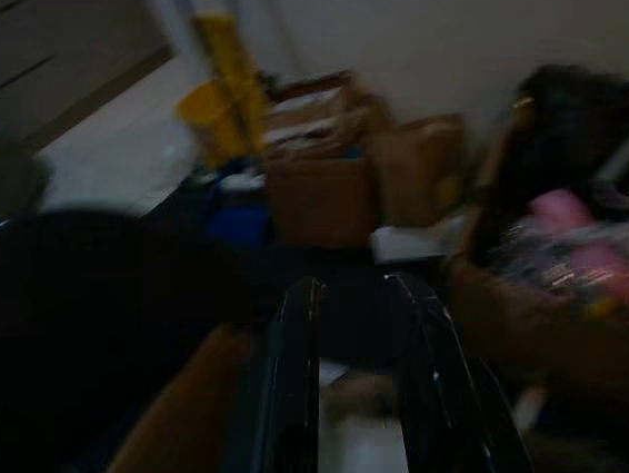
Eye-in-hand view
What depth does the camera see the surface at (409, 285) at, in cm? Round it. around 10 cm
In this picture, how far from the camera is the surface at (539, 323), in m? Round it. around 0.63 m
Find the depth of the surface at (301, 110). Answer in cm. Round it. around 100 cm
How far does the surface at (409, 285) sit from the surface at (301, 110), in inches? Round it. around 37 in
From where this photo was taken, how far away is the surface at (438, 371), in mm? around 72 mm
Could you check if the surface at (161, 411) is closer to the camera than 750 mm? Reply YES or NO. YES
